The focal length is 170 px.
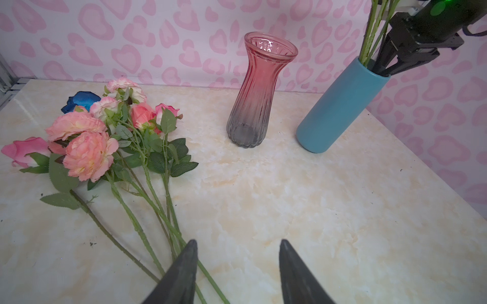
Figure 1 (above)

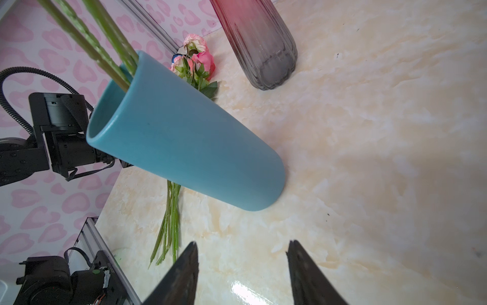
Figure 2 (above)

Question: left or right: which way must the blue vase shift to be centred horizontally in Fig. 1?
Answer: left

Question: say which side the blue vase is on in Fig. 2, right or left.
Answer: left

